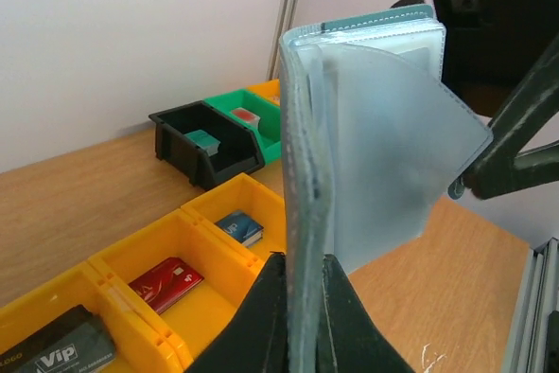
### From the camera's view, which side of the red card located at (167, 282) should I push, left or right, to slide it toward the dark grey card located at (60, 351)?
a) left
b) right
b

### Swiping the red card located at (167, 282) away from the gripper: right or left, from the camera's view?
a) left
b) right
a

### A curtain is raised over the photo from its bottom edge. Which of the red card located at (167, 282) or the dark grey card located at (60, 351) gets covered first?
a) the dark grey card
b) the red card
a

